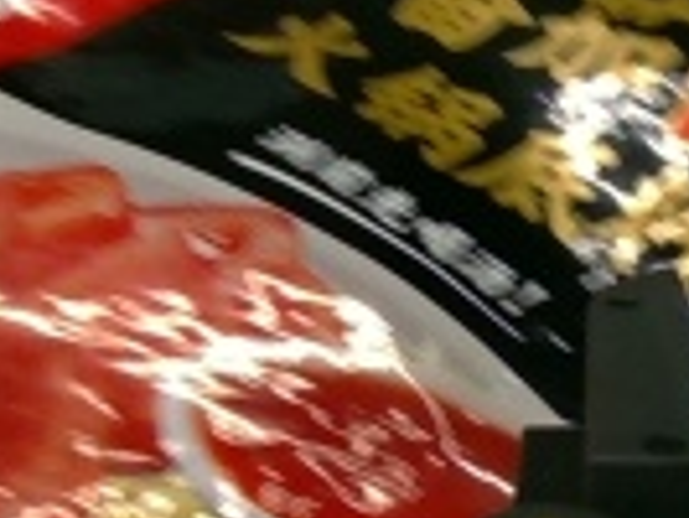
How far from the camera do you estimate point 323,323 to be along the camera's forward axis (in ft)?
0.415

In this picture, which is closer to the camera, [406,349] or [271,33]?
[406,349]

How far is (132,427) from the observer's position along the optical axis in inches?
4.69

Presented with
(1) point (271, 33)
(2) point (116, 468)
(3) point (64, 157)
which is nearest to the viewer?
(2) point (116, 468)

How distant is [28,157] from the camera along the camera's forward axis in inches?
5.53

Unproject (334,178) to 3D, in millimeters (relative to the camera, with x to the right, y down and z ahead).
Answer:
(-1, -10, 143)

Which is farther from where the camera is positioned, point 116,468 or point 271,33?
point 271,33

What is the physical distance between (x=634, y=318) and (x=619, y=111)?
0.062m

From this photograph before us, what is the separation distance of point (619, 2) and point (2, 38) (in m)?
0.082

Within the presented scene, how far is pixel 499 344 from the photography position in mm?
126

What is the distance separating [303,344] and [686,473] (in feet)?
0.196

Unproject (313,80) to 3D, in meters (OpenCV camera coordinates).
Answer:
(-0.003, -0.024, 0.158)

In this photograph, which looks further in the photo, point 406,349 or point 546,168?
point 546,168

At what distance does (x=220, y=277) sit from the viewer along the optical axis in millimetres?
129

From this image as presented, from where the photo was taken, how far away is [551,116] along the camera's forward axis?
151mm

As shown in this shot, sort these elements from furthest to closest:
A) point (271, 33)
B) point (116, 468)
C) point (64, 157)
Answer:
point (271, 33)
point (64, 157)
point (116, 468)

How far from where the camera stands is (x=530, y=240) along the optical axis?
138 mm

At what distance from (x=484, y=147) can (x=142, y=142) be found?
4.2cm

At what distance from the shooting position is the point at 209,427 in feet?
0.391

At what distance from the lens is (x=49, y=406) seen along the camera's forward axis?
0.395 feet

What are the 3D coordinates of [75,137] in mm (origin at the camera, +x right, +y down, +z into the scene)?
(-30, -14, 144)

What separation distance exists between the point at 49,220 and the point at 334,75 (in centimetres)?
4.5

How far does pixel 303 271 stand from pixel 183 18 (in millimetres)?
51
